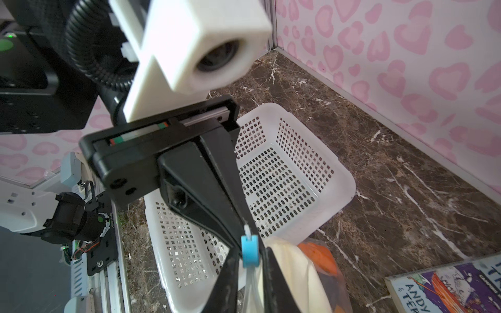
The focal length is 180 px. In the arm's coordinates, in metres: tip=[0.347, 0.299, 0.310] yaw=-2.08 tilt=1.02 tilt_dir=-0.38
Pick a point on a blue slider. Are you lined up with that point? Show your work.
Blue slider: at (249, 253)
Going straight down, the gripper lands at: (279, 266)
Offset right in the image ≈ 0.001 m
Offset up in the image ≈ 0.002 m
Image right, in the arm's axes = (cos(yaw), sin(yaw)) = (cos(-2.08), sin(-2.08)) = (-0.487, -0.873)
Image up, in the arm's axes = (-sin(yaw), cos(yaw)) = (0.873, -0.487)
Move = offset right * image right + offset up * image up = 0.001 * (-0.487, -0.873) + 0.002 * (0.873, -0.487) = (0.001, -0.002) m
Target = tip + move = (0.347, 0.299) + (0.001, -0.002) = (0.348, 0.297) m
Length of the move = sqrt(0.001^2 + (-0.002)^2) = 0.002 m
Lined up (within 0.02 m)? 0.002 < 0.02, so yes
